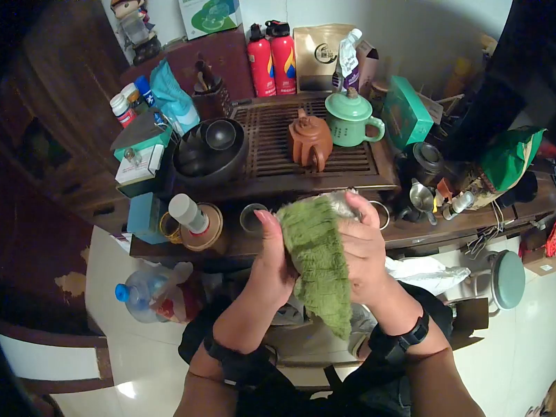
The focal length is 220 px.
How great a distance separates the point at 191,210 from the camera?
13.45 inches

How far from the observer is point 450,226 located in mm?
412

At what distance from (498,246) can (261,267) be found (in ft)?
3.640

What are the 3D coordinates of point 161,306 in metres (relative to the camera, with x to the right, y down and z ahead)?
(-0.341, 0.273, 0.502)

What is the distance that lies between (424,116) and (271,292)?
1.465 ft

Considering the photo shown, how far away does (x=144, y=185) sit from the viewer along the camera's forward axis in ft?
1.527

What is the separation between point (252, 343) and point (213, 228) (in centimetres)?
22.6

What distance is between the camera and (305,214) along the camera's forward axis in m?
0.211

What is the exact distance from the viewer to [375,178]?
15.59 inches

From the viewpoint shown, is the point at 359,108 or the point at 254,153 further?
the point at 254,153

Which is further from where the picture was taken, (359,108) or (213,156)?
(213,156)

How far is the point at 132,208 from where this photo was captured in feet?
1.401

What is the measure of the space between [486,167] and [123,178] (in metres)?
0.831

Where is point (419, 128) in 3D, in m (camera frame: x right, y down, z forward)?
(0.293, -0.171, 0.356)

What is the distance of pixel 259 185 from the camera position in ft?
1.464

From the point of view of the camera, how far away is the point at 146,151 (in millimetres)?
431

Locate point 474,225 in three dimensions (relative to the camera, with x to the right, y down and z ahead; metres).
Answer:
(0.547, 0.044, 0.411)

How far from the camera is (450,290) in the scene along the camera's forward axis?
661 mm

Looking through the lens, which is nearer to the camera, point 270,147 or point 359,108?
point 359,108

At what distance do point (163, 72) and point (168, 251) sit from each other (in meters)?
0.444

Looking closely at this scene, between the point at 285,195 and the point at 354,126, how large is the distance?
0.204 m
